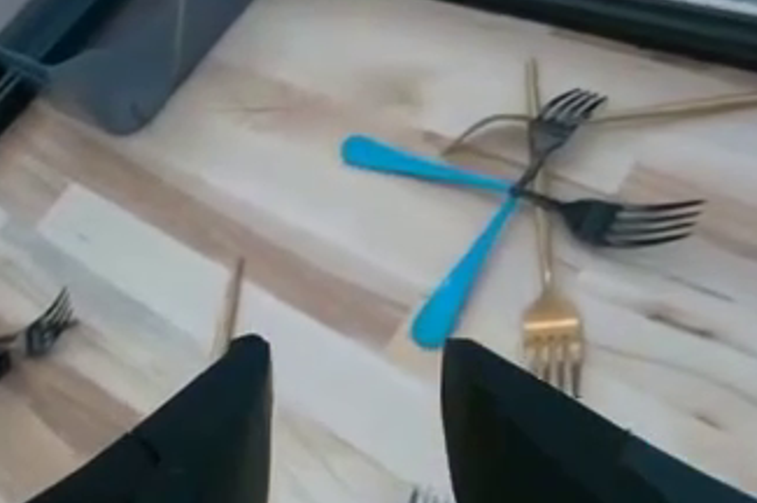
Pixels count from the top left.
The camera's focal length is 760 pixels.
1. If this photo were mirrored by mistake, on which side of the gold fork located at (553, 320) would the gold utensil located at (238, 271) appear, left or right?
right
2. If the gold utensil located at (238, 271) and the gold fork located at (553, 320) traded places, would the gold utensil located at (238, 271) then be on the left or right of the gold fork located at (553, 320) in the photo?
right
